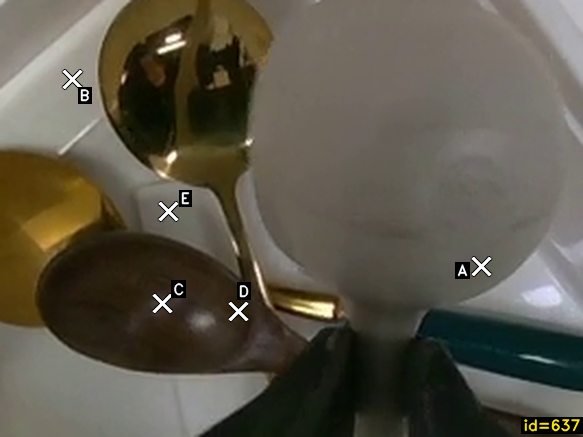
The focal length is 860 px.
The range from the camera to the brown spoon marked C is 19.2 centimetres.
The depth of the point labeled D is 20.2 centimetres.
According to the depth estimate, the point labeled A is 11.6 centimetres from the camera.
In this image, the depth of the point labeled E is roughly 21.6 centimetres.
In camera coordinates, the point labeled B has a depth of 20.8 centimetres.
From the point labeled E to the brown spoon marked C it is 3.1 centimetres.
